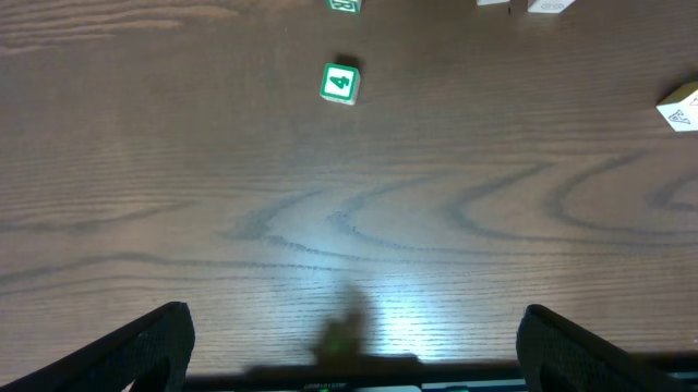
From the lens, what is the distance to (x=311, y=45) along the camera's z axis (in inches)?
13.57

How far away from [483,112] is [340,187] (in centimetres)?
15.6

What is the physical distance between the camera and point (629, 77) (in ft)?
1.04

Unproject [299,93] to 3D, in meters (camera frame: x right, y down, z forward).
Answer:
(-0.052, -0.103, 0.352)

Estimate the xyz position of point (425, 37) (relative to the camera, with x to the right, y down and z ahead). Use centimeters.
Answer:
(7.0, -15.0, 33.3)

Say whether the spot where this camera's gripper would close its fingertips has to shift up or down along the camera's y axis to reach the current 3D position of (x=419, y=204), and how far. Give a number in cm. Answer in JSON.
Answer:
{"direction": "up", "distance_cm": 2.6}

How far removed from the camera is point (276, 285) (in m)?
0.38

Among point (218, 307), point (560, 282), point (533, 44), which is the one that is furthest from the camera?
point (218, 307)

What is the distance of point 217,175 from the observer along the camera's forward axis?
1.221ft

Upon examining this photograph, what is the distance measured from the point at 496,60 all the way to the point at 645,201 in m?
0.19

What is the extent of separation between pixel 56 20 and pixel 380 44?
1.119 ft

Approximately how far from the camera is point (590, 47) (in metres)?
0.32

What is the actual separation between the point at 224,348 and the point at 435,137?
0.33 m

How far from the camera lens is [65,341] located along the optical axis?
0.42 meters

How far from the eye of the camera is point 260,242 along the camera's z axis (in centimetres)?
37.6

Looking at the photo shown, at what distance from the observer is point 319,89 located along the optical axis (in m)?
0.35

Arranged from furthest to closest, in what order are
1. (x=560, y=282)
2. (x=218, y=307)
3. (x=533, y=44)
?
(x=218, y=307)
(x=560, y=282)
(x=533, y=44)

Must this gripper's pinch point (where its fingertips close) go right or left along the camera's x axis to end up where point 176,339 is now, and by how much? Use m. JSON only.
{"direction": "left", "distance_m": 0.043}

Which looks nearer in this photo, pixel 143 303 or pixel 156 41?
pixel 156 41

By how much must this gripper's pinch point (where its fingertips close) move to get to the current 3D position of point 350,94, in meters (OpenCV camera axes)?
(0.000, -0.125, 0.222)

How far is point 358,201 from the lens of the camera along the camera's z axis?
0.36 metres

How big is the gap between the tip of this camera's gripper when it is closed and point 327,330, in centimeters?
30.7

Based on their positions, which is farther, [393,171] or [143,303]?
[143,303]

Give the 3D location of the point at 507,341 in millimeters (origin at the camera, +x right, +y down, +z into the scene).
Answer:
(160, 149, 362)

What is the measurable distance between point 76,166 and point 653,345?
24.82 inches

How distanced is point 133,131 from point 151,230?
0.356ft

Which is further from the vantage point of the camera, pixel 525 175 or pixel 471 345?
pixel 471 345
